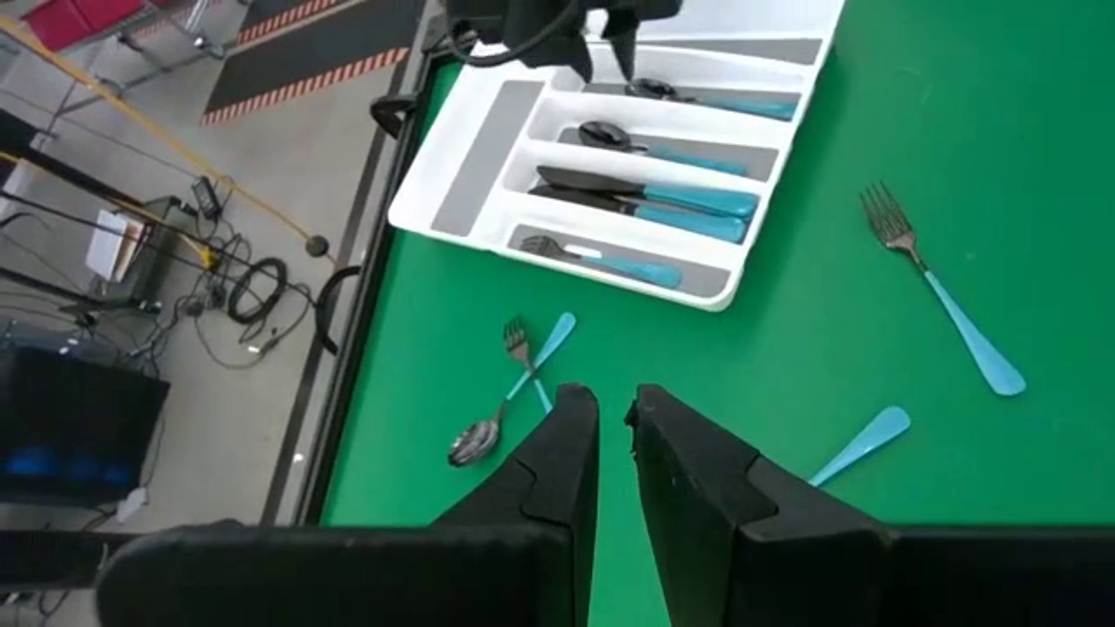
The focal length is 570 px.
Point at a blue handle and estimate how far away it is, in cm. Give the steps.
Pixel: (729, 202)
Endpoints: (643, 194), (757, 206)
Size in the image = sqrt((757 - 643)^2 + (206 - 194)^2) = 115 px
Actual size ≈ 10.2 cm
Distance = focal length * actual size / size in the image = 570 * 10.2 / 115 = 50.6 cm
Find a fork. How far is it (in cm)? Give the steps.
Pixel: (889, 220)
Endpoints: (866, 190), (1012, 394)
Size in the image = sqrt((1012 - 866)^2 + (394 - 190)^2) = 251 px
Actual size ≈ 17.5 cm
Distance = focal length * actual size / size in the image = 570 * 17.5 / 251 = 39.7 cm
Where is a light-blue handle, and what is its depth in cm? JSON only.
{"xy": [1004, 380], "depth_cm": 35.0}
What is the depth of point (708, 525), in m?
0.068
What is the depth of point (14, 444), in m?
1.824
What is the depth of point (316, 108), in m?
2.561
